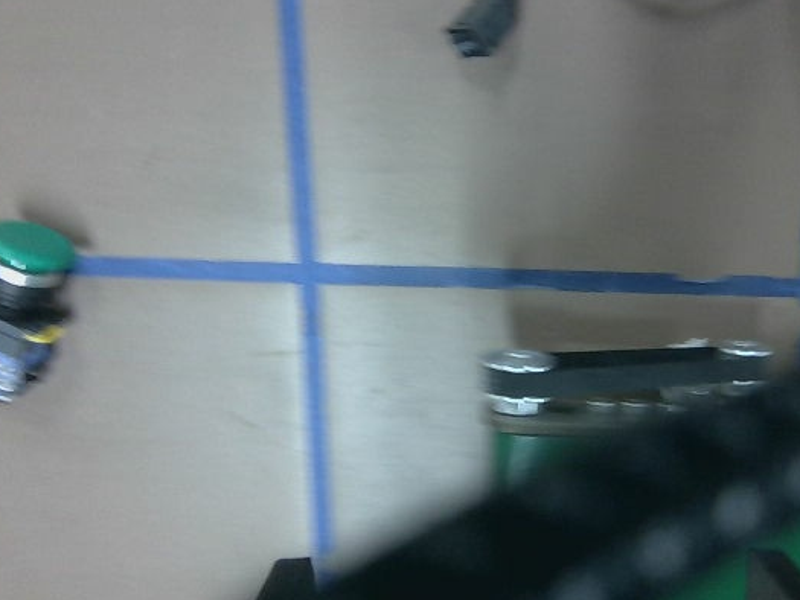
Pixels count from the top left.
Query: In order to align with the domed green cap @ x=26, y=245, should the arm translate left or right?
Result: Left
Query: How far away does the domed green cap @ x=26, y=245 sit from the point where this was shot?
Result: Approximately 316 mm
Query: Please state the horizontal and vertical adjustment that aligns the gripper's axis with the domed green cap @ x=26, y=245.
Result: 212 mm left, 71 mm up
